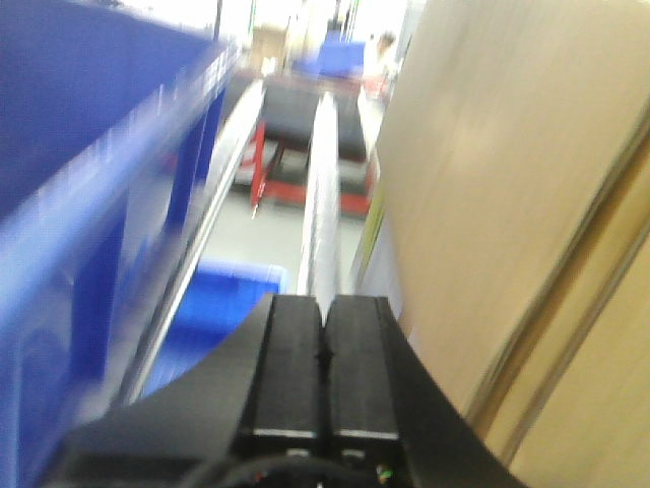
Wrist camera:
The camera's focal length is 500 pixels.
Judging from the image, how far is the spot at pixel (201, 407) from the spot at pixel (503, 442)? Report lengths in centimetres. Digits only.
17.3
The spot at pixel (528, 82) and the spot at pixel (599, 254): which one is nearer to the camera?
spot at pixel (599, 254)
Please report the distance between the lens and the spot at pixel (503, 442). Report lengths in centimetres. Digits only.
20.3
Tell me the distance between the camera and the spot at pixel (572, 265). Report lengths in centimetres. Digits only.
17.8
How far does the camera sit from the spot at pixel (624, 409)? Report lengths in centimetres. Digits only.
15.9
